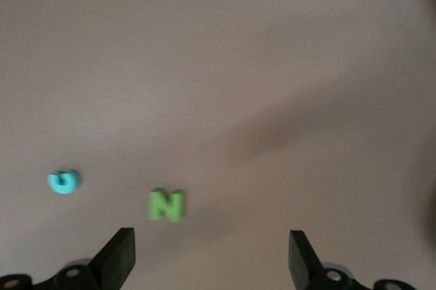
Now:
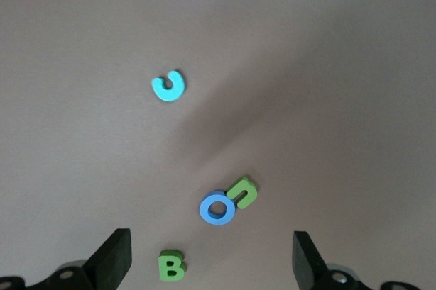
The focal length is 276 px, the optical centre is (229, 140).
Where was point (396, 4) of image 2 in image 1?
[246, 172]
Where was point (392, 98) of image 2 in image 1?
[233, 239]
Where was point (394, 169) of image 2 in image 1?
out of view
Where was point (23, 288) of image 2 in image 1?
on the gripper
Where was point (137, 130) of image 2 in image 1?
[24, 201]
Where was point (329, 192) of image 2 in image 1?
out of view
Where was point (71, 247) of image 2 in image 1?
out of view
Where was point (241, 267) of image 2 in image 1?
out of view
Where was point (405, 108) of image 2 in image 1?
[243, 249]
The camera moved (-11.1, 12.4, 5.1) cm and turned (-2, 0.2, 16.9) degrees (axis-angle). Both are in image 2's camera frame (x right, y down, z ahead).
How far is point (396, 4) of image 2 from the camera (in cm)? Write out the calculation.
Same point in image 1: (246, 172)
Lens distortion: small
Corrected for the turn = (246, 172) rotated by (2, -0.2, -16.9) degrees = (252, 156)
Shift in y = 156 − 4 = 152 px
Pixels from centre = 156 − 140 = 16 px
Depth = (focal length × move down − pixels from centre × move ahead) / shift = (276 × 12.4 − 16 × 5.1) / 152 = (3422.4 − 81.6) / 152 = 3340.8 / 152 = 22.0 cm
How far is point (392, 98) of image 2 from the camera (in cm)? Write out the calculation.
Same point in image 1: (233, 239)
Lens distortion: small
Corrected for the turn = (233, 239) rotated by (2, -0.2, -16.9) degrees = (259, 223)
Shift in x = 259 − 392 = -133 px
Pixels from centre = 259 − 229 = 30 px
Depth = (focal length × move right − pixels from centre × move ahead) / shift = (276 × (-11.1) − 30 × 5.1) / (-133) = (-3063.6 − 153) / (-133) = -3216.6 / (-133) = 24.2 cm
